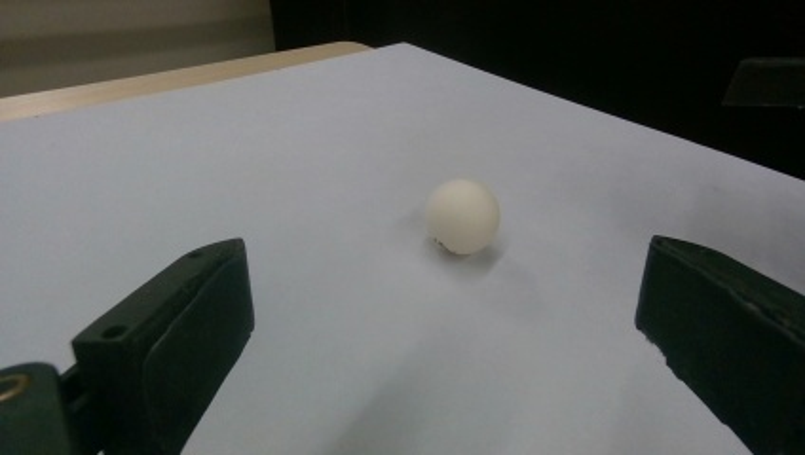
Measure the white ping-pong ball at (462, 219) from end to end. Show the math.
Actual size ≈ 3.7 cm
Edge pixels: (462, 181), (462, 253)
Size in pixels = 253 − 181 = 72 px
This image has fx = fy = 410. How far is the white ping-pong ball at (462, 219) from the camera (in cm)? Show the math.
Depth = focal length × actual size ÷ size in pixels = 410 × 3.7 ÷ 72 = 21.1 cm
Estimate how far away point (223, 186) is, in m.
0.251
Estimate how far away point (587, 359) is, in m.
0.183
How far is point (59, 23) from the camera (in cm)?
112.3
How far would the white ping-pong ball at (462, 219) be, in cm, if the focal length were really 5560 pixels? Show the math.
Depth = focal length × actual size ÷ size in pixels = 5560 × 3.7 ÷ 72 = 285.7 cm
